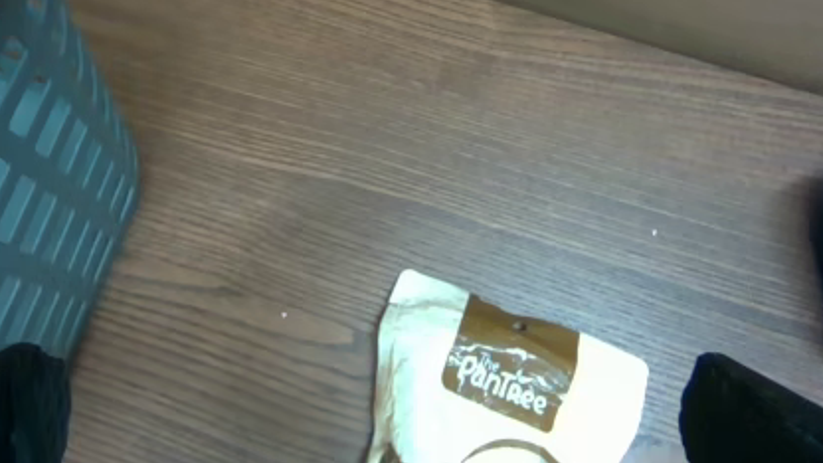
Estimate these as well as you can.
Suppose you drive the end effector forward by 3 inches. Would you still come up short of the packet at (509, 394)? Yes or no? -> Yes.
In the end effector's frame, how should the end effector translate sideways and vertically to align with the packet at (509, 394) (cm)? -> It's 7.9 centimetres right and 20.5 centimetres down in the gripper's frame.
